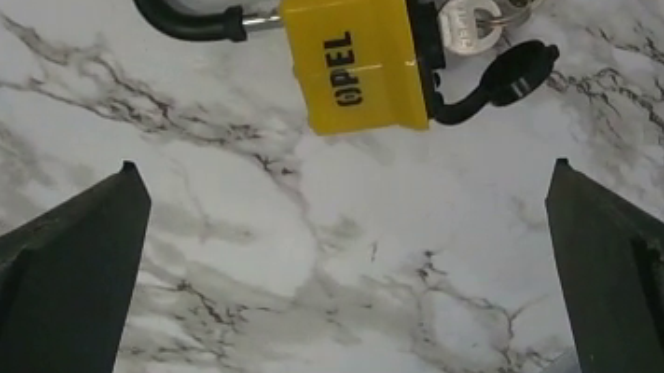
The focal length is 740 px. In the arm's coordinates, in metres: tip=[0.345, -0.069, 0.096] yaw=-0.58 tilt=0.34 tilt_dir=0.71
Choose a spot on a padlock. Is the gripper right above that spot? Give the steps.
Padlock: at (359, 19)
Spot straight below the gripper: (330, 56)
Error right in the image ≈ 0.009 m
Error up in the image ≈ 0.010 m
Image right, in the arm's axes = (cos(yaw), sin(yaw)) = (cos(-0.58), sin(-0.58)) = (0.836, -0.548)
Image up, in the arm's axes = (-sin(yaw), cos(yaw)) = (0.548, 0.836)
Move = error right × image right + error up × image up = 0.009 × (0.836, -0.548) + 0.010 × (0.548, 0.836) = (0.013, 0.003) m
Target = tip + move = (0.345, -0.069) + (0.013, 0.003) = (0.358, -0.066) m
Length of the move = √(0.013² + 0.003²) = 0.013 m
Lined up (within 0.02 m)? 0.013 < 0.02, so yes
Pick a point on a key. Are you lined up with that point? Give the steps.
Key: at (467, 32)
Spot straight below the gripper: (330, 56)
Error right in the image ≈ 0.039 m
Error up in the image ≈ 0.001 m
Image right, in the arm's axes = (cos(yaw), sin(yaw)) = (cos(-0.58), sin(-0.58)) = (0.836, -0.548)
Image up, in the arm's axes = (-sin(yaw), cos(yaw)) = (0.548, 0.836)
Move = error right × image right + error up × image up = 0.039 × (0.836, -0.548) + 0.001 × (0.548, 0.836) = (0.033, -0.021) m
Target = tip + move = (0.345, -0.069) + (0.033, -0.021) = (0.378, -0.090) m
Length of the move = √(0.033² + (-0.021)²) = 0.039 m
Lined up (within 0.02 m)? 0.039 ≥ 0.02, so no
